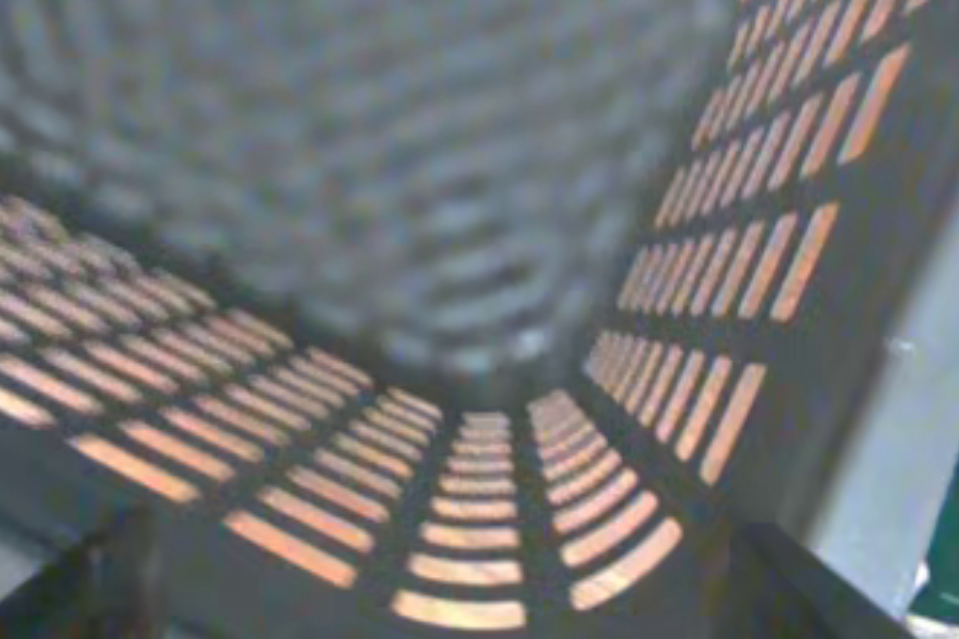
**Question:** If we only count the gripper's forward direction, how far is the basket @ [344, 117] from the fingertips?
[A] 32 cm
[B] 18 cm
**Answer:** A

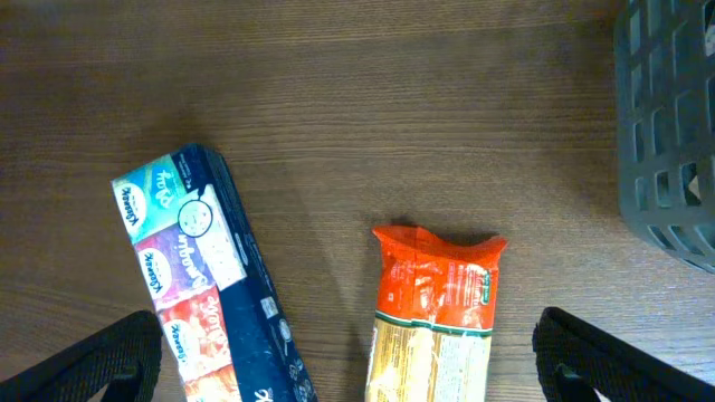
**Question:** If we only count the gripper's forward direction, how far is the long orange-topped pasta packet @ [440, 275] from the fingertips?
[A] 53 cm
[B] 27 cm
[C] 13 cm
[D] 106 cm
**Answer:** C

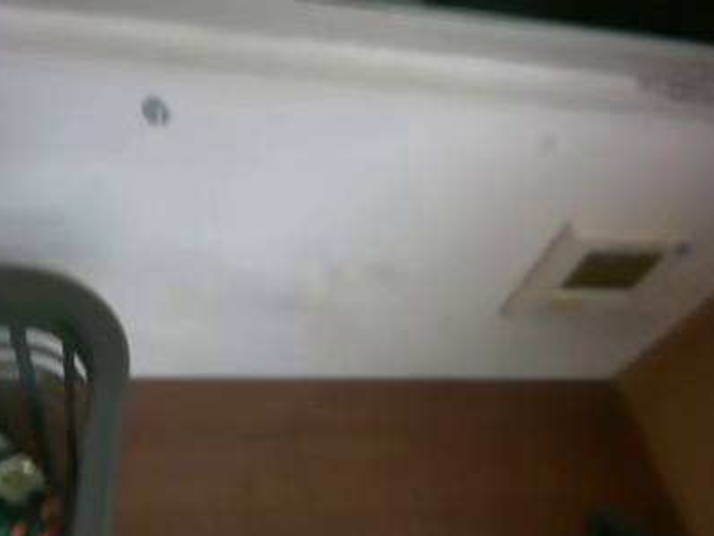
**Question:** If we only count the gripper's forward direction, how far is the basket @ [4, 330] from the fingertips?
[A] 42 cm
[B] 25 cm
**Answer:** B

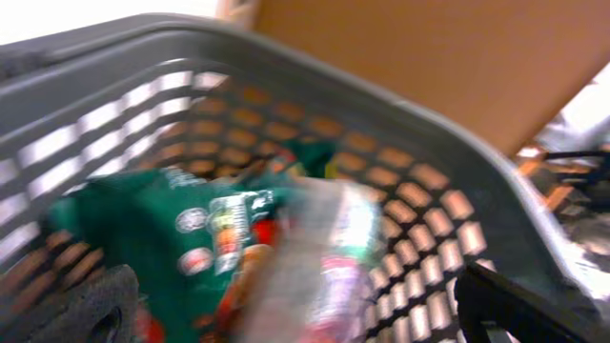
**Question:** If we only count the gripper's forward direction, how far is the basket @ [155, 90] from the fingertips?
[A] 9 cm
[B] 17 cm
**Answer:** B

